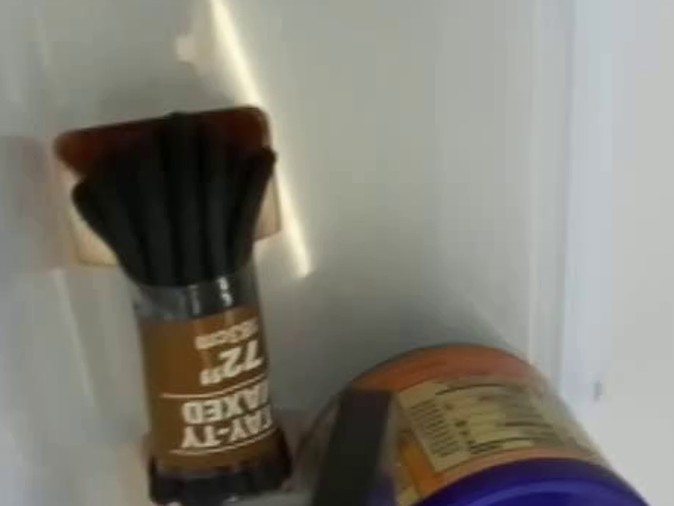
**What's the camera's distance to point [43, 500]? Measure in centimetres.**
31.3 centimetres, roughly.

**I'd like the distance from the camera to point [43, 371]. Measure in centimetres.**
Point [43, 371] sits about 29.6 centimetres away.

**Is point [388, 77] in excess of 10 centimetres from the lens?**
Yes

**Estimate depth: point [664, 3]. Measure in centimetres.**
Its depth is about 28.7 centimetres.

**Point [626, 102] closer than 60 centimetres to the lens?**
Yes

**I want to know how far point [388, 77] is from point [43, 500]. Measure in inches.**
Around 6.0 inches.

